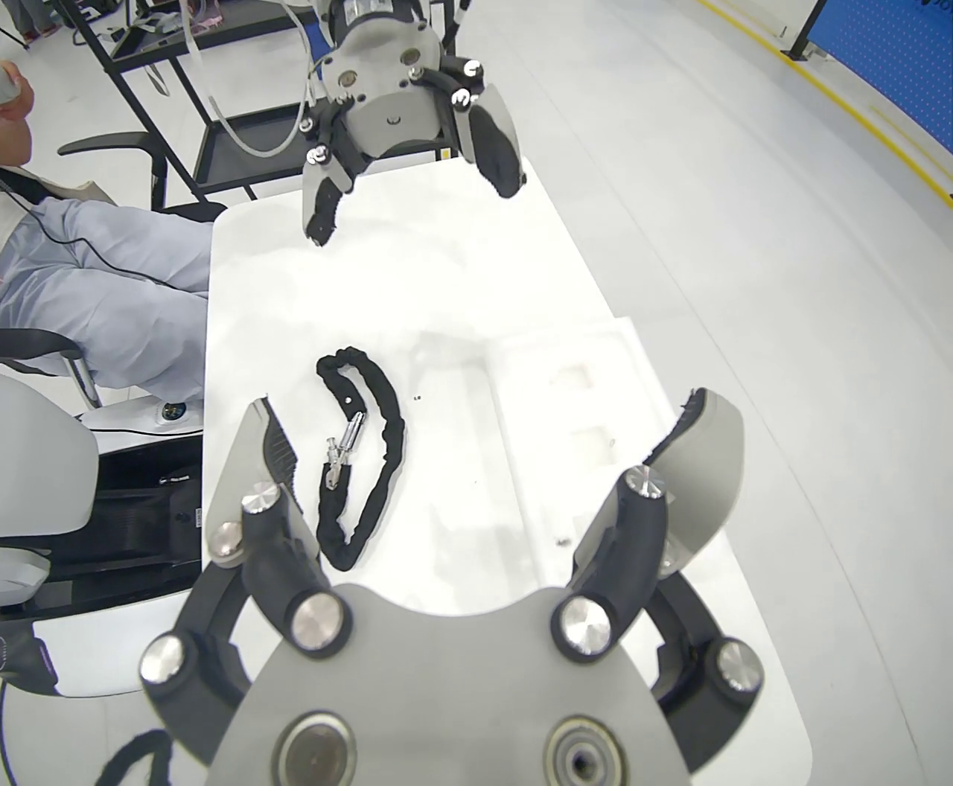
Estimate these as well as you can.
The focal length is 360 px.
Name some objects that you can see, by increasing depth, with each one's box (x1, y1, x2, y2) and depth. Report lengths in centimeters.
1. black chain lock: [316, 347, 405, 571], 38.7 cm
2. white foam tray: [487, 319, 675, 586], 43.6 cm
3. black metal cart: [58, 0, 445, 202], 101.2 cm

